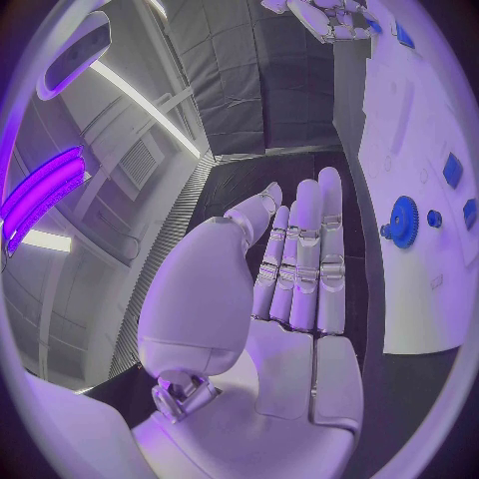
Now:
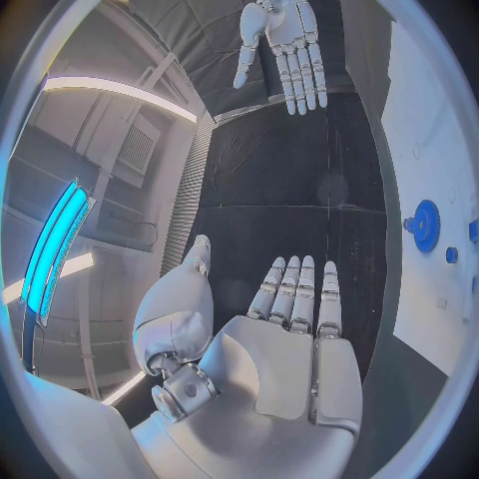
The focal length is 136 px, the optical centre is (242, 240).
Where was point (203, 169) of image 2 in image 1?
[196, 200]
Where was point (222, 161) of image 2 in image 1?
[214, 196]
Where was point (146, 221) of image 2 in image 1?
[131, 234]
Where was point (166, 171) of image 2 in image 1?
[161, 194]
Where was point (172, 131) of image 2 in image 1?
[174, 159]
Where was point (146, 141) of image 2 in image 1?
[149, 159]
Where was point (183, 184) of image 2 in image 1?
[174, 209]
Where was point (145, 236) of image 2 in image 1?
[126, 248]
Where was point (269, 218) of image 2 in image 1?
[252, 255]
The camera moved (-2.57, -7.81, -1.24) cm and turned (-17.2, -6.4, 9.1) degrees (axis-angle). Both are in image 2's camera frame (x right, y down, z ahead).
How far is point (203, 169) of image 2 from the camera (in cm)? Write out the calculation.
In image 1: (196, 200)
Lens distortion: too large to triangulate
Depth by eye ≈ 122.0 cm
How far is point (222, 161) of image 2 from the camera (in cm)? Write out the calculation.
In image 1: (214, 196)
Lens distortion: too large to triangulate
Depth by eye ≈ 109.7 cm
